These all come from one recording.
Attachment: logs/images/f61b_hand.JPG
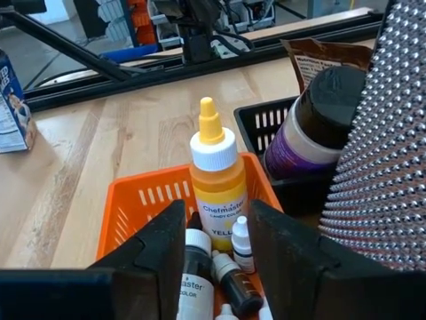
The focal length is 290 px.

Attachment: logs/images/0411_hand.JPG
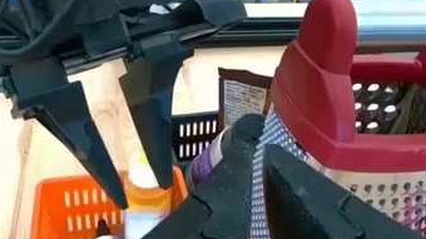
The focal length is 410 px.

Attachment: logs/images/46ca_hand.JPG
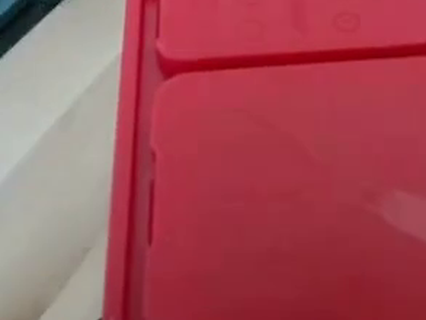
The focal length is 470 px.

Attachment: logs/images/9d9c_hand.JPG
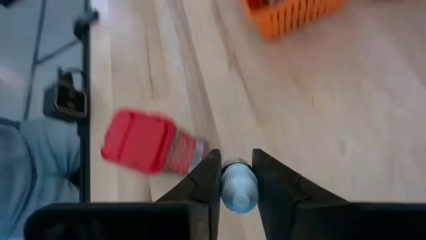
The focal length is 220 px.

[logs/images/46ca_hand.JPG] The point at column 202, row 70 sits 2.6 inches from the camera.
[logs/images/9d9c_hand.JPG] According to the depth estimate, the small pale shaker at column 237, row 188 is 3.2 inches from the camera.
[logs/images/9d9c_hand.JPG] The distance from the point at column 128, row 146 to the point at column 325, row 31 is 9.1 inches.
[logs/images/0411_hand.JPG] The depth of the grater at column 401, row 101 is 10.5 inches.
